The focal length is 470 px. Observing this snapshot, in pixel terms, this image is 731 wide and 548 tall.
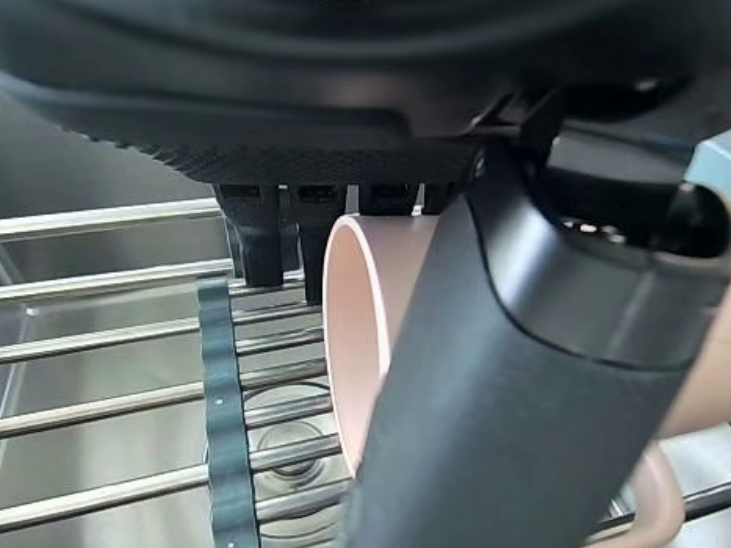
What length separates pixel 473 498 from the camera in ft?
0.24

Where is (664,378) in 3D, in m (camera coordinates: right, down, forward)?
(0.039, 0.013, 0.062)

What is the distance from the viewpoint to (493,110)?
0.06 meters

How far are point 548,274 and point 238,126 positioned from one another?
43 mm

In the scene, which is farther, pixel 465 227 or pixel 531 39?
pixel 465 227

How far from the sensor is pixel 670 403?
6.5 cm

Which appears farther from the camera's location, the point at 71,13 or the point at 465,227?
the point at 465,227

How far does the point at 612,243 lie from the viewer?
2.23 inches

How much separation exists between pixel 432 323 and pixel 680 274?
0.106ft

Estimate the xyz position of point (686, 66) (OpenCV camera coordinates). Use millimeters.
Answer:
(35, -23, 52)

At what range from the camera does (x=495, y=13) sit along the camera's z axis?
4.6cm

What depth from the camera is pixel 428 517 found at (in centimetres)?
7.8

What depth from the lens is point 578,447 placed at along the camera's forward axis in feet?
0.22

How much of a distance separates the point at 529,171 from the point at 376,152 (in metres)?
0.03

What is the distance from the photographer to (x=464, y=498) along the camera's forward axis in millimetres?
73

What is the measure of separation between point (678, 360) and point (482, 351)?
0.02 m
